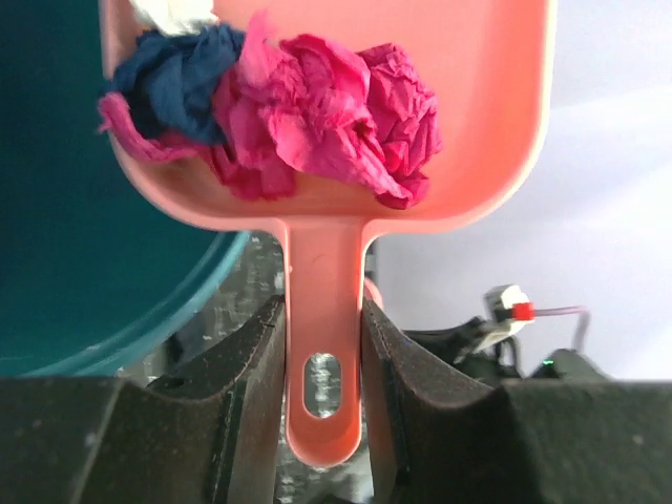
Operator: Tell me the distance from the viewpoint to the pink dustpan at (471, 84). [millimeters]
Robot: about 145 mm
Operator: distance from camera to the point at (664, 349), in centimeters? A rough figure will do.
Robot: about 74 cm
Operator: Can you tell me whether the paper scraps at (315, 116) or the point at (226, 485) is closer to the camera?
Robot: the point at (226, 485)
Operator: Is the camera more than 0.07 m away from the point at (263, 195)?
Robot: yes
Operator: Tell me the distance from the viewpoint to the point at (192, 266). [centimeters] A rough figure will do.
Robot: about 17 cm
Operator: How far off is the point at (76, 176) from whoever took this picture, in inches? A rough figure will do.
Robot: about 8 in
